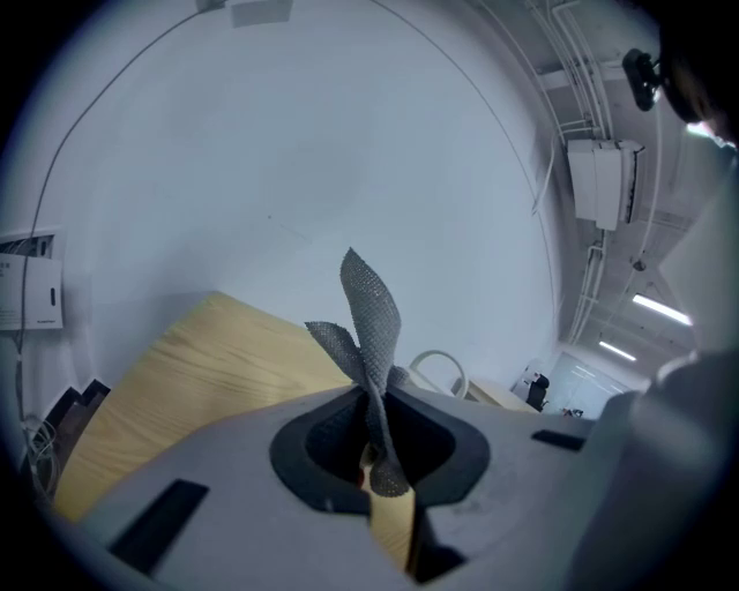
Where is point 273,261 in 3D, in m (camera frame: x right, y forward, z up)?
(-0.263, 0.427, 0.092)

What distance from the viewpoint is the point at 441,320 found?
76.7 cm

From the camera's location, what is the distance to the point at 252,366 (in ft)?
0.844

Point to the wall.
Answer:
(289,139)

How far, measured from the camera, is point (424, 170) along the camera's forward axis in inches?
20.37

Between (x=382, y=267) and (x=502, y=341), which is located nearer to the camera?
(x=382, y=267)

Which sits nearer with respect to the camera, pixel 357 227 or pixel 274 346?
pixel 274 346

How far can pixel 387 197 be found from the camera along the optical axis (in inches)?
19.69

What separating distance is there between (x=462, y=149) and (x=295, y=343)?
3.096ft

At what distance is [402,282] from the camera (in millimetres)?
614

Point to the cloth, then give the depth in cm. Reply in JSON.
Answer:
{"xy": [371, 311], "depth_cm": 10.0}

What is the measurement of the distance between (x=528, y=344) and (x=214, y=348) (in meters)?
2.701

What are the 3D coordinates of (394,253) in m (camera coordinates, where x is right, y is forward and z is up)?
(0.078, 0.567, 0.141)

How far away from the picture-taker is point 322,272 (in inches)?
19.39

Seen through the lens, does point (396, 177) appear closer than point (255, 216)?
No

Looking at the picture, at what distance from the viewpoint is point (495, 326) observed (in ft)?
3.450

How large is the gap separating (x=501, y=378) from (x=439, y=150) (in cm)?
211.7

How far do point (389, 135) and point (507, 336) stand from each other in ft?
5.229

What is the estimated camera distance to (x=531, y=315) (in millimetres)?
1415
